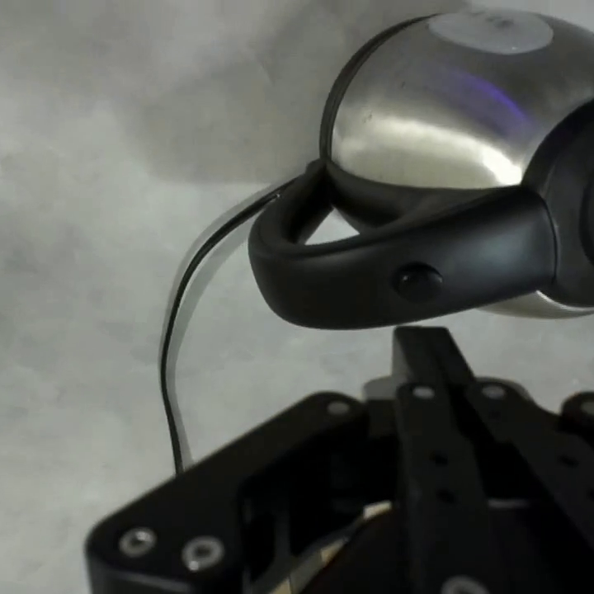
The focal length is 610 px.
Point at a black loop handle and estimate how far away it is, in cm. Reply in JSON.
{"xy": [333, 280], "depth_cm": 22.3}
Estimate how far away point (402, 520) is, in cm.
8.9
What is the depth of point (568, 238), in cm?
22.6
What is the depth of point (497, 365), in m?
0.52
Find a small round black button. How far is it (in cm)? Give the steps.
Pixel: (417, 280)
Edge pixels: (404, 268), (432, 297)
Apparent size = sqrt((432 - 404)^2 + (297 - 268)^2) = 40 px
Real size ≈ 1.5 cm
Depth = focal length * real size / apparent size = 610 * 1.5 / 40 = 22.9 cm
